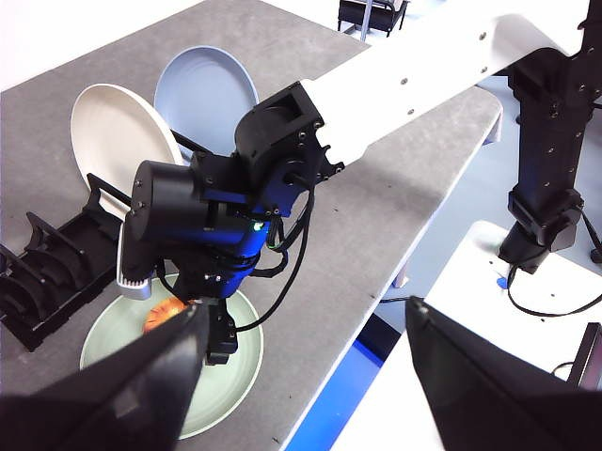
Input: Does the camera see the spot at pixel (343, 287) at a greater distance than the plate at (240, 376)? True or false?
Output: true
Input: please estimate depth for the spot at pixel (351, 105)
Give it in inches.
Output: 12.2 in
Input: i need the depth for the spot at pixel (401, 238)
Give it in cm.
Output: 65.3 cm
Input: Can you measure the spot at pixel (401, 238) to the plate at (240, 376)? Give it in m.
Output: 0.315 m
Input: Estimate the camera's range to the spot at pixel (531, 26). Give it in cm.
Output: 30.5 cm
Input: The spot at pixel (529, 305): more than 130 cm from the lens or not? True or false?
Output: false
